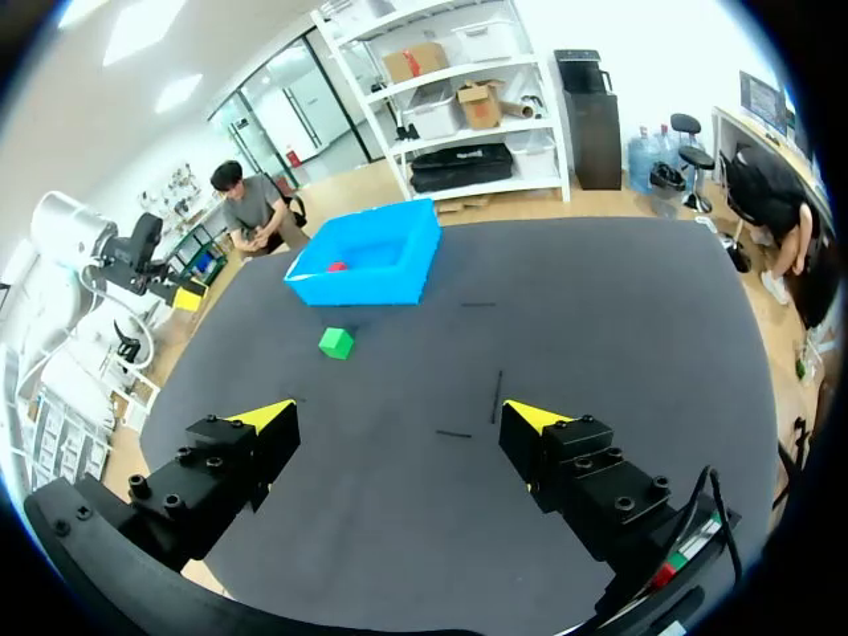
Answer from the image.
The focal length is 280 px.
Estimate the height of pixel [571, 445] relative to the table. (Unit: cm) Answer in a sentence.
It's 18.4 centimetres up.

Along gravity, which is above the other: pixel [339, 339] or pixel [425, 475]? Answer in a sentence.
Pixel [339, 339] is higher.

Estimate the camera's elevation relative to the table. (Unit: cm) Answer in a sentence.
The camera is at 26.9 centimetres.

